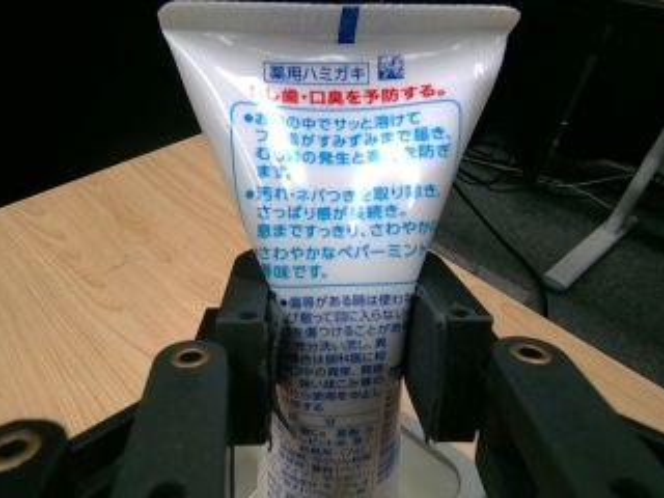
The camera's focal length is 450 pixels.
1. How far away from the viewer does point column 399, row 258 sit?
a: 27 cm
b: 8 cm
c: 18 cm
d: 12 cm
b
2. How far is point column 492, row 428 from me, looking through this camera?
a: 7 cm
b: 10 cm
a
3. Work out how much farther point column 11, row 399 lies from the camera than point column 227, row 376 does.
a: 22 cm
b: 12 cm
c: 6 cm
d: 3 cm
a
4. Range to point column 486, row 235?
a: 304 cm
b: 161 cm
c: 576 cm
b
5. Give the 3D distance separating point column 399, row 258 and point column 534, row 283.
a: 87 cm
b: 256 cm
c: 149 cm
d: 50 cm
c
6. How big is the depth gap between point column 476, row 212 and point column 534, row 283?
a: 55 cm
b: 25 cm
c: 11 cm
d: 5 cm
b
